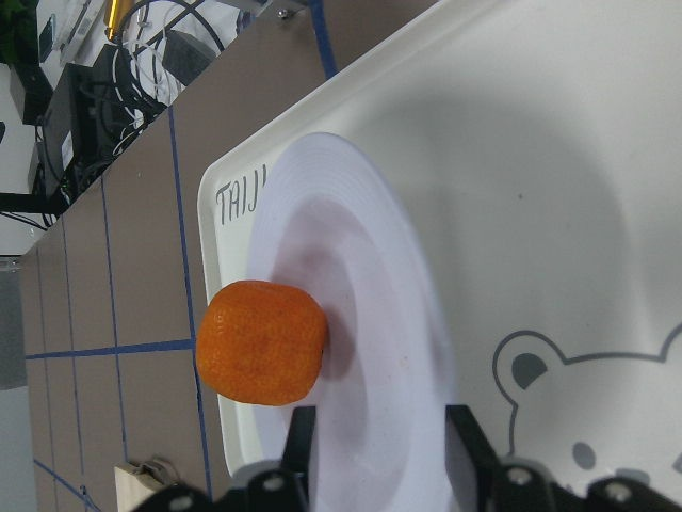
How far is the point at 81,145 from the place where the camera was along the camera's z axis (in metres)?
0.823

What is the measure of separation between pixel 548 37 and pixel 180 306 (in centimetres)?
40.2

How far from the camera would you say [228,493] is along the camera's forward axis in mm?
115

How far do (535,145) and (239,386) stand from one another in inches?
6.79

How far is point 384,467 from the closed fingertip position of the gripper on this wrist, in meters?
0.091

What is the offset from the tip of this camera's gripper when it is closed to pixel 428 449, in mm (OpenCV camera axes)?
(25, 26, 54)

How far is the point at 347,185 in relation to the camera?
9.04 inches

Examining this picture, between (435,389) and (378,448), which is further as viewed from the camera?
(378,448)

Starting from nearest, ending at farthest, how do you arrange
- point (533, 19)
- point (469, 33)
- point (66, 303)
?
point (533, 19) → point (469, 33) → point (66, 303)

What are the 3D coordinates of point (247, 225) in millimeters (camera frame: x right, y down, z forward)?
(-73, -23, 381)

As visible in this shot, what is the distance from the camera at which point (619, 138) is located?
182mm

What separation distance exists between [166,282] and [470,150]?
1.242 feet

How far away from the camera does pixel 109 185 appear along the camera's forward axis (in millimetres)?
644

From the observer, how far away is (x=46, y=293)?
94.7cm

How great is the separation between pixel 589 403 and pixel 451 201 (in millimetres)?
106

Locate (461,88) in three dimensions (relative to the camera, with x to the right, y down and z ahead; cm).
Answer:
(5.6, -7.9, 23.3)

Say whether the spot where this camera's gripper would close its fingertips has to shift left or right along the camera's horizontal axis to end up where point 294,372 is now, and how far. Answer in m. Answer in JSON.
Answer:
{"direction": "left", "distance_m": 0.035}

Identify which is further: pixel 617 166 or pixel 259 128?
pixel 259 128

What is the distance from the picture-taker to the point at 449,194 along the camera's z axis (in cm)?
24.0

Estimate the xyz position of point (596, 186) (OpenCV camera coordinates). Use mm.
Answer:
(97, -27, 189)

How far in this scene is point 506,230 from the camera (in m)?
0.218

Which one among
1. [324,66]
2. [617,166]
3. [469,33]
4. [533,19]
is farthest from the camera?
[324,66]

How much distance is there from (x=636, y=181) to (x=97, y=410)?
752 mm

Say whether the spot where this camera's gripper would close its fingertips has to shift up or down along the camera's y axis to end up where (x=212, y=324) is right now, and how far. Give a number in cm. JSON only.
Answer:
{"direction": "up", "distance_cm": 2.5}

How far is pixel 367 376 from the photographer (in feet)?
0.799

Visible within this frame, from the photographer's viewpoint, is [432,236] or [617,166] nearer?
[617,166]

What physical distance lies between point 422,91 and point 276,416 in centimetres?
20.4
